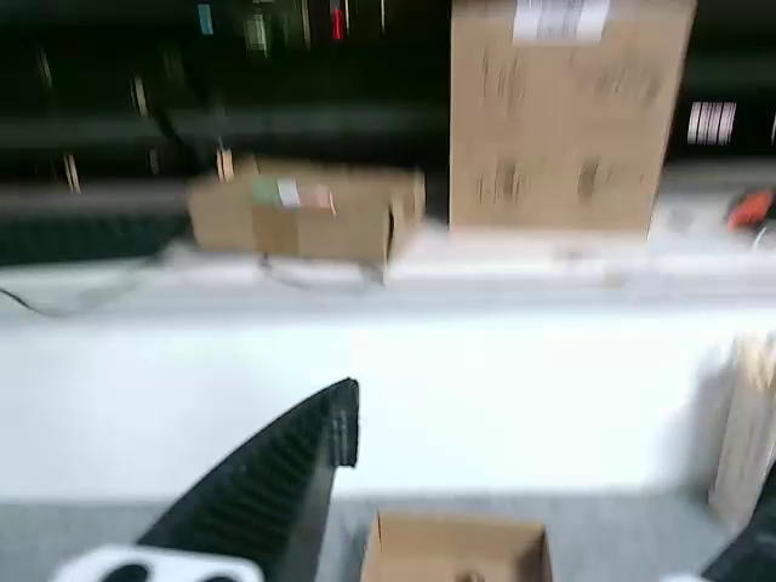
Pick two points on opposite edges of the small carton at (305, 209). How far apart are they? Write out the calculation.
Real span ≈ 20.2 cm
Endpoints: (187, 200), (421, 219)
Span in the image = √((421 - 187)² + (219 - 200)²) = 235 px
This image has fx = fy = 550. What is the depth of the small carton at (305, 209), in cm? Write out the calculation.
Depth = focal length × real span / span in the image = 550 × 20.2 / 235 = 47.3 cm
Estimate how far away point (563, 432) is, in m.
0.568
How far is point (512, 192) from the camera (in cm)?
48.5
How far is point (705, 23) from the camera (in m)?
0.526
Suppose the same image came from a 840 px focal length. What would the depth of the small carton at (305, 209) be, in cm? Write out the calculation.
Depth = focal length × real span / span in the image = 840 × 20.2 / 235 = 72.2 cm
